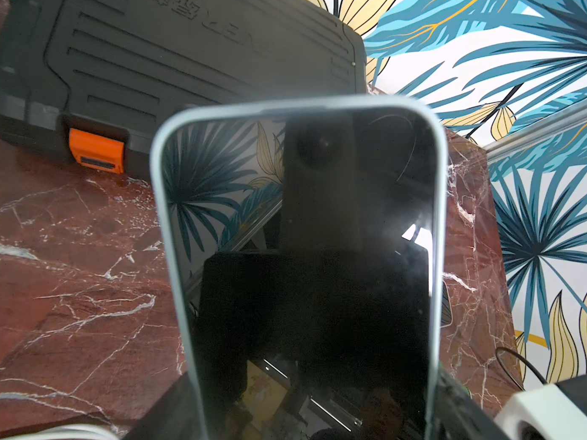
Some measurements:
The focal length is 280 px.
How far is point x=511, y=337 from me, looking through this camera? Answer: 0.574 meters.
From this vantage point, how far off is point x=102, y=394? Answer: 0.258 meters.
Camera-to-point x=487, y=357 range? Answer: 0.521 meters.
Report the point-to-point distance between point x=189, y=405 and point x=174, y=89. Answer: 0.261 meters.
